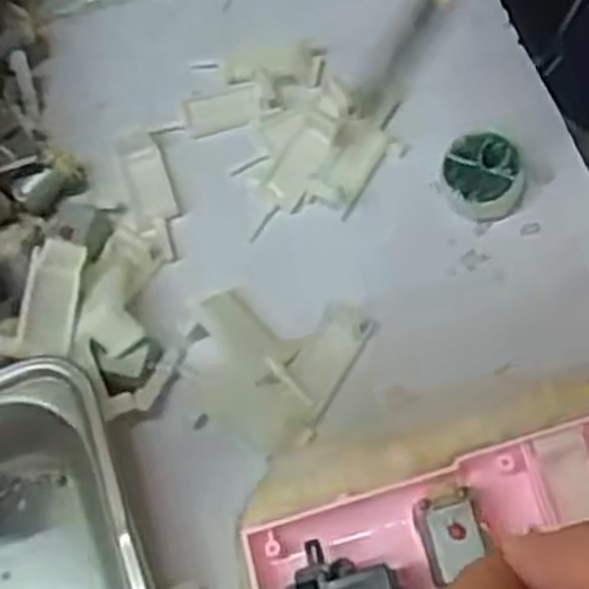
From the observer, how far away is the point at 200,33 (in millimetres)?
412

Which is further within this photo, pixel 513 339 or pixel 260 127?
pixel 260 127

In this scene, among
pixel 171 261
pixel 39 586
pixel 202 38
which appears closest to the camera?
pixel 39 586

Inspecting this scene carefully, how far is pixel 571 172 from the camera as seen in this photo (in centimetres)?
35.6

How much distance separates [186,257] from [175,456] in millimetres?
77

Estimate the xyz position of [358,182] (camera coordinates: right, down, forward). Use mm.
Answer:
(26, -46, 367)

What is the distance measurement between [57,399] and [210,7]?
0.203 metres

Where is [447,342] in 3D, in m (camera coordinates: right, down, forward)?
(0.057, 0.018, 0.337)

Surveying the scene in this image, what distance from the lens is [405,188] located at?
1.189ft

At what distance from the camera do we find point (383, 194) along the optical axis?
36.3cm

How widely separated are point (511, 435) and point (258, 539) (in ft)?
0.272

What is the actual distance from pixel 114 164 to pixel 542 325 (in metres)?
0.188

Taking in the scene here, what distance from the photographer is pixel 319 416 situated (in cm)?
33.2

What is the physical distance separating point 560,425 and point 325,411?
0.291 feet

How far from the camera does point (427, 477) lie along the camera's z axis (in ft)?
0.915

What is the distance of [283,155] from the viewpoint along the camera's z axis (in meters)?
0.370

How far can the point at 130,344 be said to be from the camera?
0.336 meters

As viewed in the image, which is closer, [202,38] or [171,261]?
[171,261]

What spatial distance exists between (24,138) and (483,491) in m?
0.230

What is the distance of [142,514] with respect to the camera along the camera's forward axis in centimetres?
34.1

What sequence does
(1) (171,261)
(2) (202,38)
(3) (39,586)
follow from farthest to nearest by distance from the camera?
(2) (202,38), (1) (171,261), (3) (39,586)

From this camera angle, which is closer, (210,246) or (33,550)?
(33,550)

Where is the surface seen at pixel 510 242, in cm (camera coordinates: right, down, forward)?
(8.4, -2.0, 34.8)
